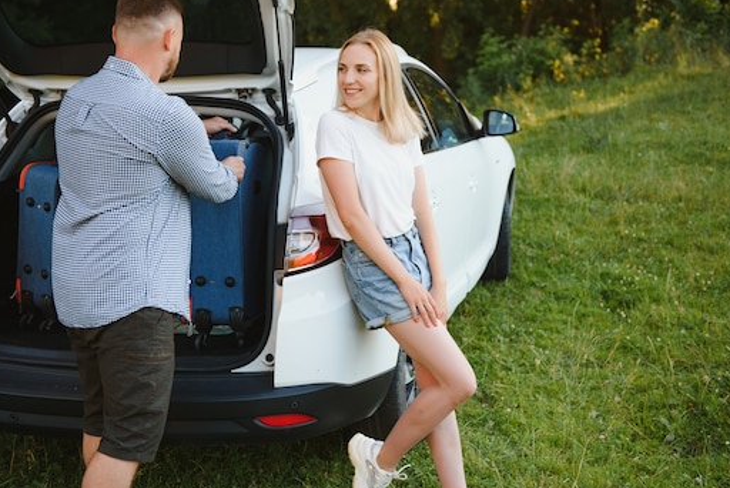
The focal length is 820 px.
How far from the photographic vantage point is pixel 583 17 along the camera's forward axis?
1914 cm

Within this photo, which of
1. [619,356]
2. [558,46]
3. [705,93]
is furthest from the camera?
[558,46]

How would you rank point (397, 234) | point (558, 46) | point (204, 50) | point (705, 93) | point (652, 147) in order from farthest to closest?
point (558, 46) → point (705, 93) → point (652, 147) → point (204, 50) → point (397, 234)

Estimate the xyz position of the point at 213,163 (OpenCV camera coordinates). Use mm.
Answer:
(-448, -238, 2401)

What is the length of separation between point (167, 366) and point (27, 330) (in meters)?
1.21

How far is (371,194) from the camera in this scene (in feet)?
8.81

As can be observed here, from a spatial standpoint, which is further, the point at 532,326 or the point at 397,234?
the point at 532,326

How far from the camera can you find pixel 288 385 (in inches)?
105

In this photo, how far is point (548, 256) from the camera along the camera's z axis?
572 centimetres

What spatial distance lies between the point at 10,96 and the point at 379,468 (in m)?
2.65

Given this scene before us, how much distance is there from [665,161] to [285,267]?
18.6ft

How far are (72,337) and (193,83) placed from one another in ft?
4.04

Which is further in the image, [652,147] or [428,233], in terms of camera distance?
[652,147]

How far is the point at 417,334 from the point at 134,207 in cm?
100

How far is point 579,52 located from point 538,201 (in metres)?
11.1

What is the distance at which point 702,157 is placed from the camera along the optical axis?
7.48 m

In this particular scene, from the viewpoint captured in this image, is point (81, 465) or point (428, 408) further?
point (81, 465)

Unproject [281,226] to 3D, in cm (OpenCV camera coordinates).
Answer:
(-28, -6, 274)

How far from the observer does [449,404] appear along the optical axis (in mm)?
2750

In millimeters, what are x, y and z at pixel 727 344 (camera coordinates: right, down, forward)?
(1862, 515, 4276)

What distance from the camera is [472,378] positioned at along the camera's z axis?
8.97 feet

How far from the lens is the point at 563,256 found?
224 inches

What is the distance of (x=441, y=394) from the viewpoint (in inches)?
108
